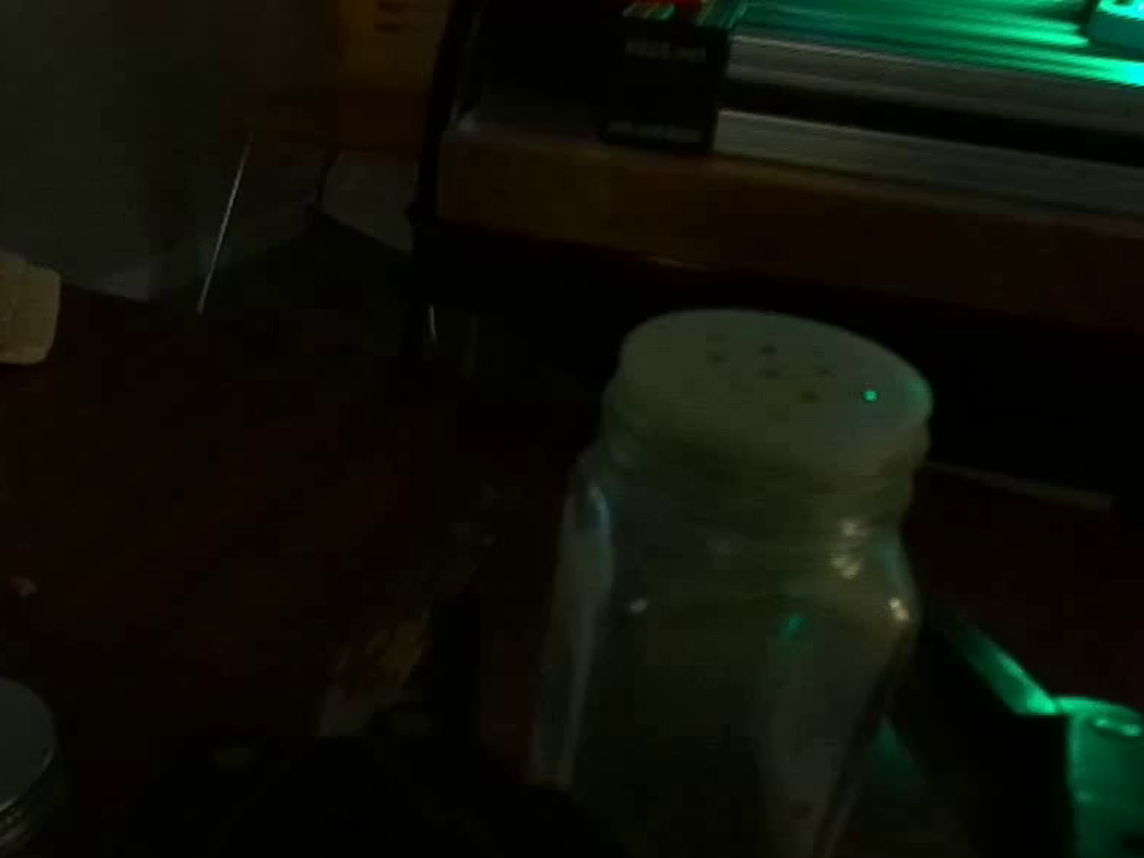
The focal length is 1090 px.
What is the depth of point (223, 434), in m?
0.328
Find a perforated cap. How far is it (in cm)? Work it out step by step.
Pixel: (772, 405)
Edge pixels: (620, 361), (925, 426)
Size in the image = √((925 - 620)² + (426 - 361)²) = 312 px
Real size ≈ 3.8 cm
Distance = focal length × real size / size in the image = 1090 × 3.8 / 312 = 13.3 cm
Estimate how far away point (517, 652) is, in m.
0.255
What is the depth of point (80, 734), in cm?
22.3
